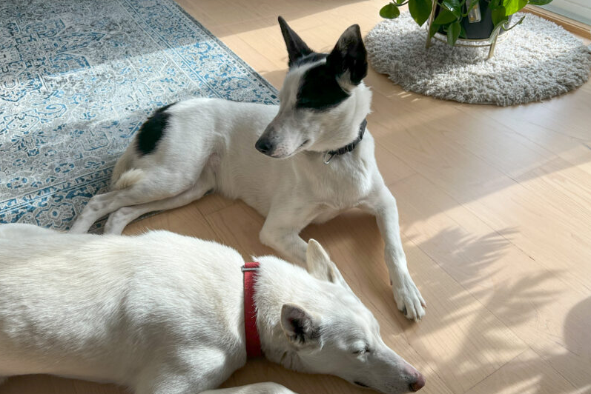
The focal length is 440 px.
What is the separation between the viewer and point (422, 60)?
268cm

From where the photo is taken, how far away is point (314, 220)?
1.69 metres

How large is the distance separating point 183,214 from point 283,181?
0.46m

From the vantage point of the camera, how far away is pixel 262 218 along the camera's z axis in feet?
5.90

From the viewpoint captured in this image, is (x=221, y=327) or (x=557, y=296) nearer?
(x=221, y=327)

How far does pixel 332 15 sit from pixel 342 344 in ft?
9.20

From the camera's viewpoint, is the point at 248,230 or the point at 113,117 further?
the point at 113,117

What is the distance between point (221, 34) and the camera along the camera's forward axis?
304 centimetres

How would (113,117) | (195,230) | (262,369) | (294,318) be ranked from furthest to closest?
(113,117) > (195,230) > (262,369) > (294,318)

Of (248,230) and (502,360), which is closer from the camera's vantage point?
(502,360)

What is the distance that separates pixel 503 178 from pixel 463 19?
3.82 feet

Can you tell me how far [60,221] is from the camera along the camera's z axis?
171 cm

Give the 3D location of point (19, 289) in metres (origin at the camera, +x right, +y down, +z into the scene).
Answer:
(-0.66, 0.22, 1.06)

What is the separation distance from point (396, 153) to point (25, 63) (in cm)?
230

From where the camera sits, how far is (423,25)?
3.01 m

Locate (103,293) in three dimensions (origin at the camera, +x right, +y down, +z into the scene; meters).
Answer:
(-0.48, 0.24, 1.10)

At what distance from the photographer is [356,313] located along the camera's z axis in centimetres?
115

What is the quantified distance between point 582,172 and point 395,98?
98 cm

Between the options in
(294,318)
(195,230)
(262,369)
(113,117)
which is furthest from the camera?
(113,117)

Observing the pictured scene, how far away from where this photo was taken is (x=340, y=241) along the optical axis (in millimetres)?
1689

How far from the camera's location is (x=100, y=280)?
112cm

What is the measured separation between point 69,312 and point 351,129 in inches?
37.9

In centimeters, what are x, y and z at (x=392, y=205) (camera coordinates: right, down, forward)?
(36, 3, 165)
